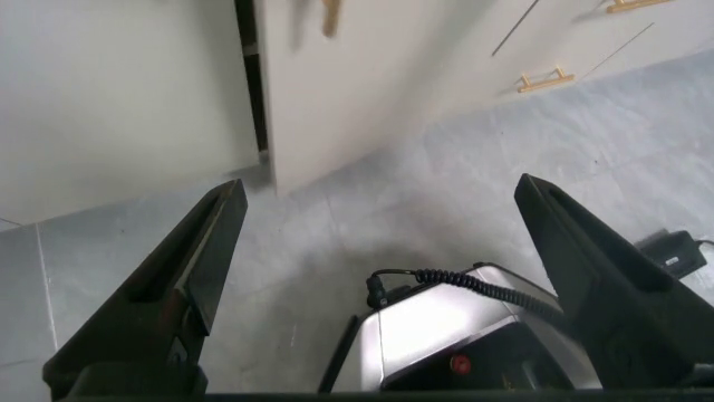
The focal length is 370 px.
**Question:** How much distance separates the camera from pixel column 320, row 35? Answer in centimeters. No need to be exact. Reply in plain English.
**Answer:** Pixel column 320, row 35 lies at roughly 41 centimeters from the camera.

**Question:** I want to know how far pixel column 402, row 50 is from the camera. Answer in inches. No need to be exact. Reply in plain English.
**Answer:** From the lens, pixel column 402, row 50 is about 20 inches away.

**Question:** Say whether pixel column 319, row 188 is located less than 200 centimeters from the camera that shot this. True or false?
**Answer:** true

